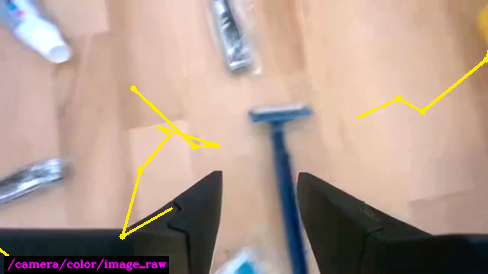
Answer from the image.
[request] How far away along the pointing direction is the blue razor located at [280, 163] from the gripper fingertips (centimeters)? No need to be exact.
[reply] ~5 cm
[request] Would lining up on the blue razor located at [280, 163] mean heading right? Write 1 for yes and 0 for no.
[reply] 1
